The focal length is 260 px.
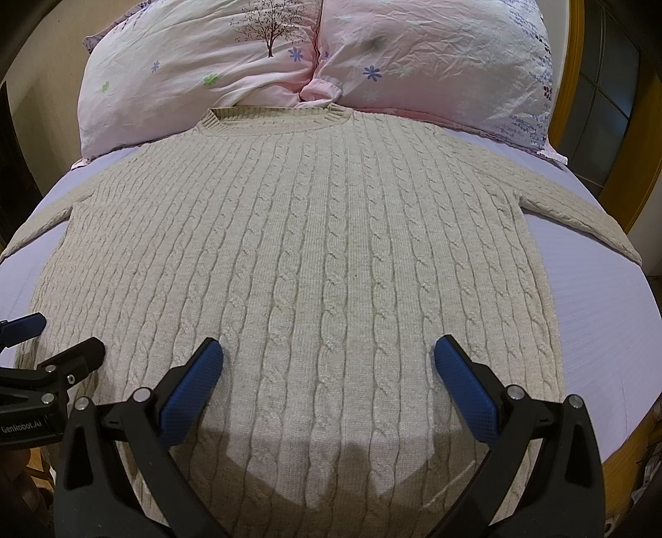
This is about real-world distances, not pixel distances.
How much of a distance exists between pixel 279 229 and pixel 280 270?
31 mm

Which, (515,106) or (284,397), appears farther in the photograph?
(515,106)

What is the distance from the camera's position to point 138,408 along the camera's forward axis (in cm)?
5.0

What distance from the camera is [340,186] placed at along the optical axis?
17.2cm

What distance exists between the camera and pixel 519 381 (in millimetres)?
86

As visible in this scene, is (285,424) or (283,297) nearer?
(285,424)

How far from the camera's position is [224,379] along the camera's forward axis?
0.305 ft

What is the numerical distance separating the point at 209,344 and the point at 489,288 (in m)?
0.14

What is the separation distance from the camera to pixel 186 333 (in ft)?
0.34

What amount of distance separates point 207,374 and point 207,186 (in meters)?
0.16

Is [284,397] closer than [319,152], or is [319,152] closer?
[284,397]

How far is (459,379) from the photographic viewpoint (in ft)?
0.26

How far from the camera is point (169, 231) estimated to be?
15.1 centimetres

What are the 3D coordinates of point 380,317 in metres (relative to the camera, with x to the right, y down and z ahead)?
(0.023, 0.020, 0.110)

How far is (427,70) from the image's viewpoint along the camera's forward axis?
10.06 inches

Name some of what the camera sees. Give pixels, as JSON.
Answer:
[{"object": "tree", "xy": [270, 29]}]

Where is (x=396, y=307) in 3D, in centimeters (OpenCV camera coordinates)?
(3.1, 1.6, 11.3)

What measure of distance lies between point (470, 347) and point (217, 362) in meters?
0.11
